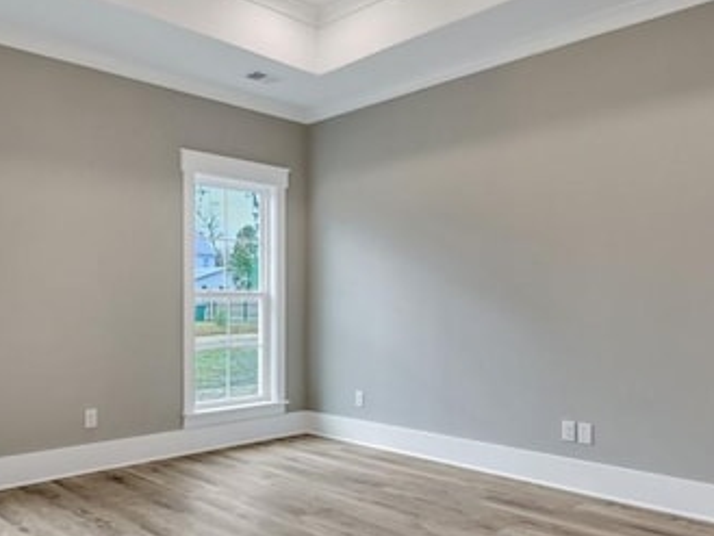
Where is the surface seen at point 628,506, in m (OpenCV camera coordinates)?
(1.52, 1.36, 3.70)

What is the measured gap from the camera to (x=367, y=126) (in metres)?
5.31

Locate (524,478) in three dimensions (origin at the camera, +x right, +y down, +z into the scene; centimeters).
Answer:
(106, 137, 418)

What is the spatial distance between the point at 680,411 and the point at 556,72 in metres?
2.16

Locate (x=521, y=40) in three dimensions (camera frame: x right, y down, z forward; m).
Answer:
(1.03, -1.45, 4.32)

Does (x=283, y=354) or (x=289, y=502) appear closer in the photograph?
(x=289, y=502)

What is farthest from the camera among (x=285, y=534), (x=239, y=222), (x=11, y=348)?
(x=239, y=222)

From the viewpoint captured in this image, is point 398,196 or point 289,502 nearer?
point 289,502

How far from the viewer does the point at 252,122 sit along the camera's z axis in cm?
532

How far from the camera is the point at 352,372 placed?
5276 mm

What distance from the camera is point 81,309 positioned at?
4109 millimetres

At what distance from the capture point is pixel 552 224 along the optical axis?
4.22 metres

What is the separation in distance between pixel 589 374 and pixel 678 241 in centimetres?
90

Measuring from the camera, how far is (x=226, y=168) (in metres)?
5.04

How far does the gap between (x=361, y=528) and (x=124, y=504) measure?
53.9 inches

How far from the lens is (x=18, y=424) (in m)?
3.75

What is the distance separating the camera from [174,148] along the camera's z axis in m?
4.72

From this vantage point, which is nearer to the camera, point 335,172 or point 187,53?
point 187,53

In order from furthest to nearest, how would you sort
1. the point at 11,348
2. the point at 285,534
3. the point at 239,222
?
1. the point at 239,222
2. the point at 11,348
3. the point at 285,534

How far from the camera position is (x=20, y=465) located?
3726 millimetres

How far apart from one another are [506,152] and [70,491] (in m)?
3.57

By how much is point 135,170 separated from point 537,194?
2757 millimetres

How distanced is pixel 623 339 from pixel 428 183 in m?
1.77
